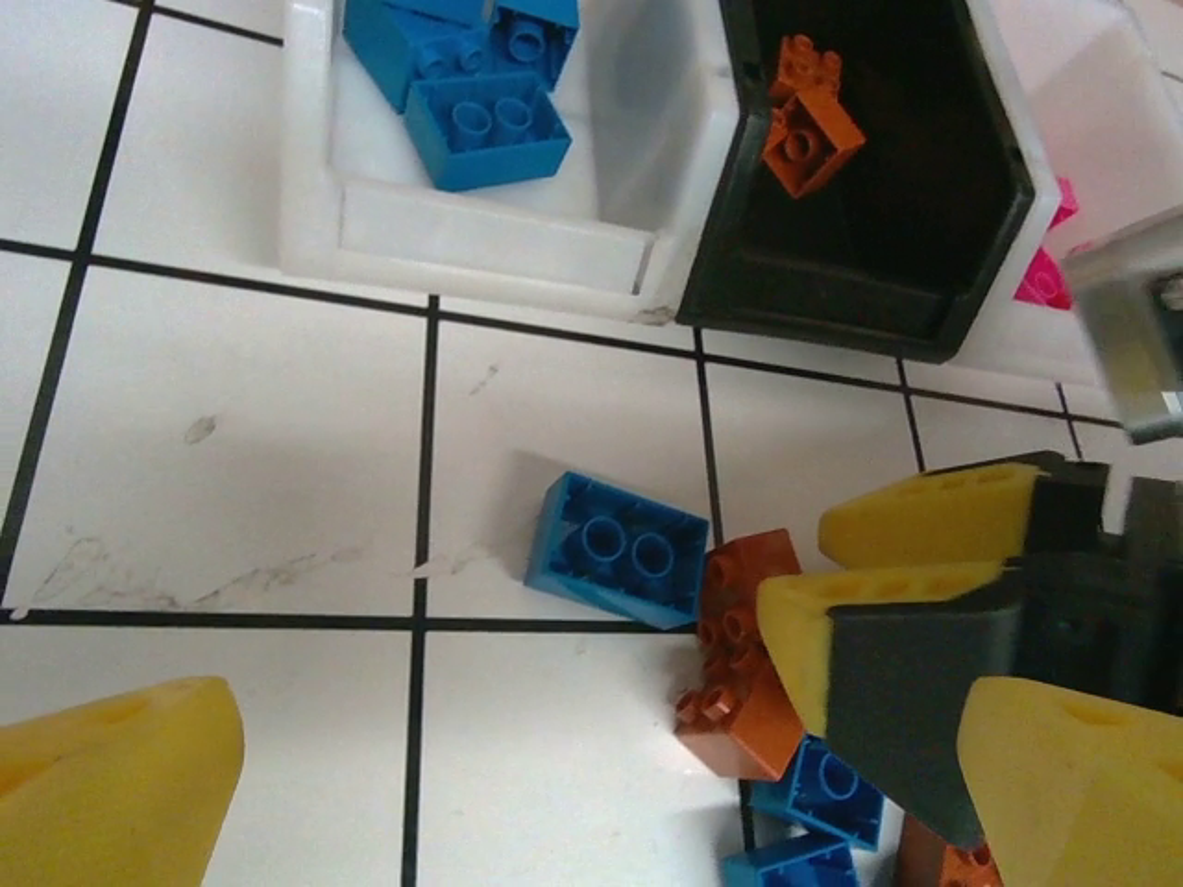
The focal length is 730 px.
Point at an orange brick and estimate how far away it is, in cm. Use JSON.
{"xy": [749, 656], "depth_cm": 20.6}
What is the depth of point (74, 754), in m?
0.07
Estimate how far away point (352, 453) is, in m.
0.21
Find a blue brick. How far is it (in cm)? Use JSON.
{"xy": [616, 549], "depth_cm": 21.1}
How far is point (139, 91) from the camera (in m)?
0.23
